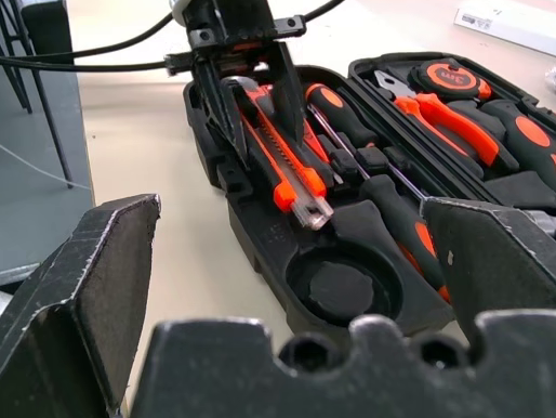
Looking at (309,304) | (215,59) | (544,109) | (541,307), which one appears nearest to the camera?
(541,307)

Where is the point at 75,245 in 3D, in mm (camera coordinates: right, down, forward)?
(-32, 6, 66)

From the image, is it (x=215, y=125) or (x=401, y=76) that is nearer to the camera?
(x=215, y=125)

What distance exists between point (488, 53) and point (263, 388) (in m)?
0.585

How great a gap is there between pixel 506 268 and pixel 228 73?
25.1cm

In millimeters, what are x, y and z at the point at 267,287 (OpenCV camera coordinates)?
(-6, 43, 234)

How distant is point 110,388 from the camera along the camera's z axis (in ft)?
0.217

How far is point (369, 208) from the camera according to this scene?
0.248 m

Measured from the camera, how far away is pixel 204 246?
0.250 metres

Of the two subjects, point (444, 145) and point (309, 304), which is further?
point (444, 145)

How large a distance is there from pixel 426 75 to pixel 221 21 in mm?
200

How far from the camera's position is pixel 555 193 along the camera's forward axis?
0.930 ft

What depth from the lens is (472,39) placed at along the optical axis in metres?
0.552

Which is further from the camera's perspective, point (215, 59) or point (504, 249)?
point (215, 59)

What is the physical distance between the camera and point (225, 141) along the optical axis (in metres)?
0.272

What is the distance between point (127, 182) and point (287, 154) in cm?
10.9

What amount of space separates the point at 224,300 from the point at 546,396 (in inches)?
7.52

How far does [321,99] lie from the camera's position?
325 mm

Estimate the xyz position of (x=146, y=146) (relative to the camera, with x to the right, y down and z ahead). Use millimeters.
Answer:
(-97, -46, 311)

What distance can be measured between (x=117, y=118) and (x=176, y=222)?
12.8 centimetres

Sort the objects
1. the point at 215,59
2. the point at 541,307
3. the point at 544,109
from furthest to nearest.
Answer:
1. the point at 544,109
2. the point at 215,59
3. the point at 541,307

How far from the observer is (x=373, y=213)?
24.5cm

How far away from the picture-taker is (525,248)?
67mm
